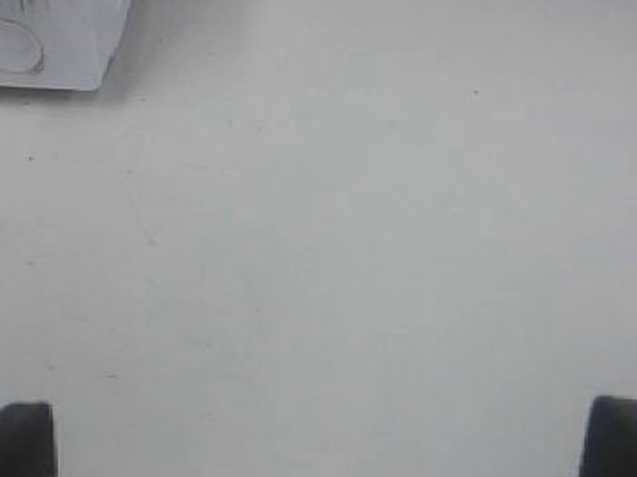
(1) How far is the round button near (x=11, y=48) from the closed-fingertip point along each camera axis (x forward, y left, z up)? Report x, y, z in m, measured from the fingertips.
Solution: [0.379, 0.168, 0.131]
